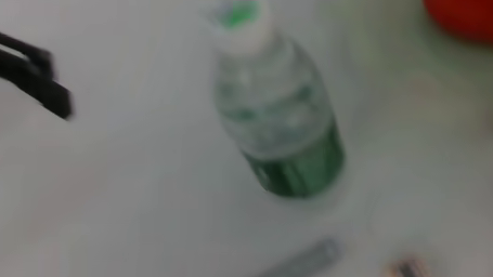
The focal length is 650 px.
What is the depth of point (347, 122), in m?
0.451
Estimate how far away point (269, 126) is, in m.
0.338
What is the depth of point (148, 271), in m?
0.419
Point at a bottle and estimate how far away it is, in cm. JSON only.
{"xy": [270, 94], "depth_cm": 32.4}
